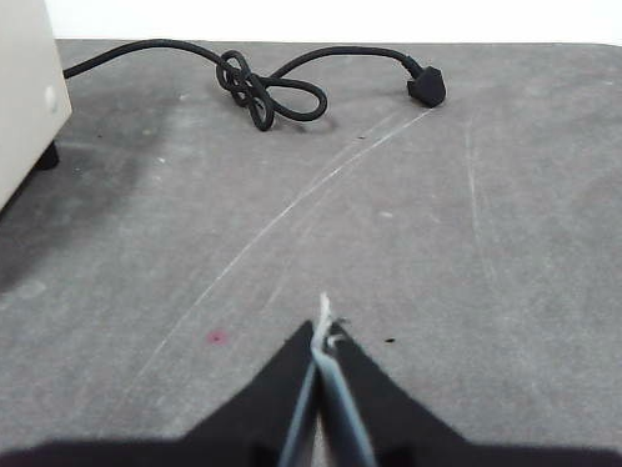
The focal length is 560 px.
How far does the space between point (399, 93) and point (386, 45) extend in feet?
0.529

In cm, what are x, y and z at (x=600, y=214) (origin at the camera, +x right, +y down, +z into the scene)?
(19.6, -1.3, 37.9)

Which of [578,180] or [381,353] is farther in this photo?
[578,180]

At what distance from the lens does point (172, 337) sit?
11.26 inches

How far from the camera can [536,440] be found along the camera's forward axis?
238 mm

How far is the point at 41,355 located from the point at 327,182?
0.222m

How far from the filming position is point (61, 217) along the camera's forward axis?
37.6 centimetres

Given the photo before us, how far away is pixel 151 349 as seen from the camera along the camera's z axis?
280mm

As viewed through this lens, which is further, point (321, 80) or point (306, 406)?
point (321, 80)

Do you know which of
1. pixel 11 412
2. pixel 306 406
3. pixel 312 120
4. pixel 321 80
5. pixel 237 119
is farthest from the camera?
pixel 321 80

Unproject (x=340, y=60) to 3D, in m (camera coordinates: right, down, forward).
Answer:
(0.034, -0.201, 0.650)

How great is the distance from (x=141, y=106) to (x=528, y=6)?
0.471 m

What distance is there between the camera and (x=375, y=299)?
1.021 ft

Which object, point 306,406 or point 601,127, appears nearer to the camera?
point 306,406

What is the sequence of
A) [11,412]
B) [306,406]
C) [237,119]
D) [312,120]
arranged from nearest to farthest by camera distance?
[306,406]
[11,412]
[312,120]
[237,119]

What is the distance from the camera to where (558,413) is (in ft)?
0.817

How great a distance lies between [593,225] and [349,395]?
13.08 inches

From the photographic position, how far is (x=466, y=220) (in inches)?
14.75

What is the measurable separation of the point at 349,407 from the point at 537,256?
285 millimetres

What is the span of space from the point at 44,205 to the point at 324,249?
0.195 meters

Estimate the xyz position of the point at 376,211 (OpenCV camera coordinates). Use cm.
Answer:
(4.5, -1.5, 38.4)

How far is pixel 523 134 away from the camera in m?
0.485

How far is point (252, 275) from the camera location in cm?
32.8
